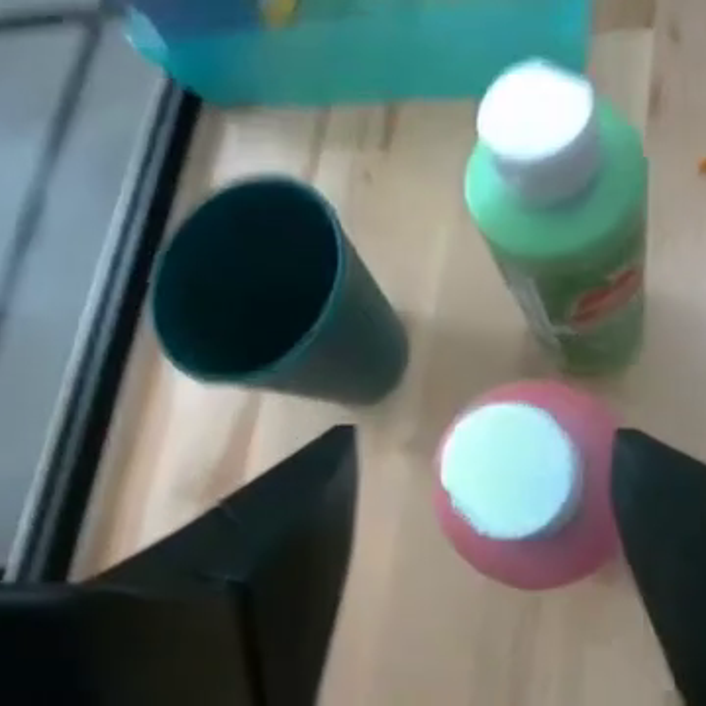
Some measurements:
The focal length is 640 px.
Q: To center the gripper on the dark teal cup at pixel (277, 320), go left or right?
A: left
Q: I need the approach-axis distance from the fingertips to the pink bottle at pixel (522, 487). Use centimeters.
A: 1.2
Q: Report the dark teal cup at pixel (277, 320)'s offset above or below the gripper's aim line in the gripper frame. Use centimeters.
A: down 3.0
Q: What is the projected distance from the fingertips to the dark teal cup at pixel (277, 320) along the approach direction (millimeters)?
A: 192
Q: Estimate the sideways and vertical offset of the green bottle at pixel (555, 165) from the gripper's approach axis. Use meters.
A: right 0.019, up 0.047
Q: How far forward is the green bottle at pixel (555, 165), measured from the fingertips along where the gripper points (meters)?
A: 0.058
